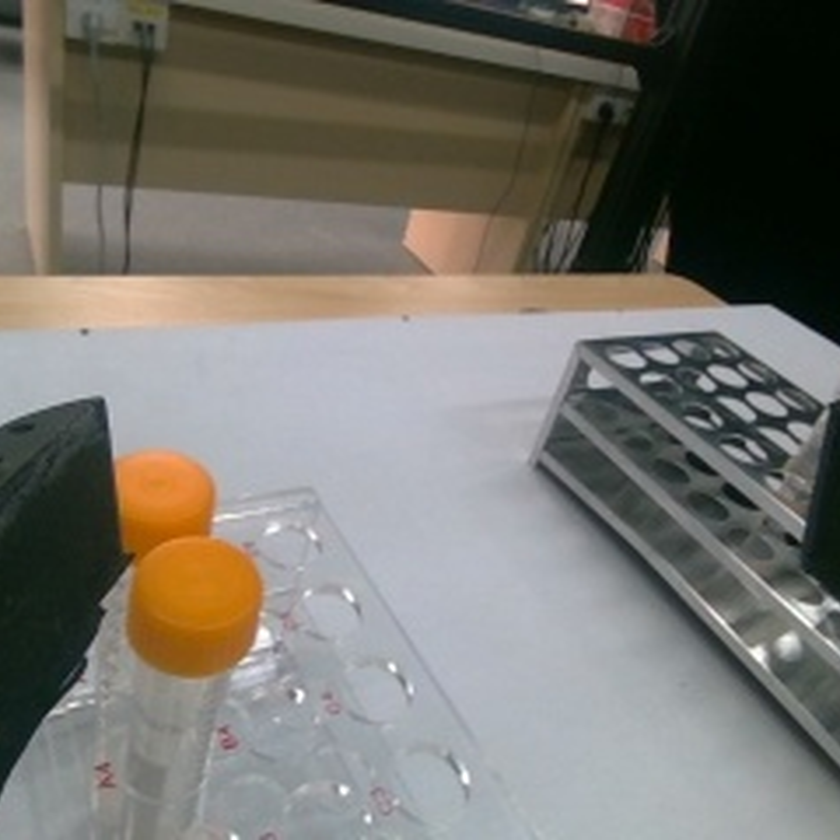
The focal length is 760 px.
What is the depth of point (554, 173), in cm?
181.2
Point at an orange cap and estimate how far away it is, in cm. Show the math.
Location: (197, 582)
Edge pixels: (183, 673), (206, 538)
Span in pixels = √((206 - 183)² + (673 - 538)²) = 137 px
Physical span ≈ 2.1 cm
Distance from the camera = focal length × physical span / span in pixels = 760 × 2.1 / 137 = 11.6 cm
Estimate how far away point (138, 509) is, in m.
0.131
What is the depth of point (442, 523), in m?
0.338
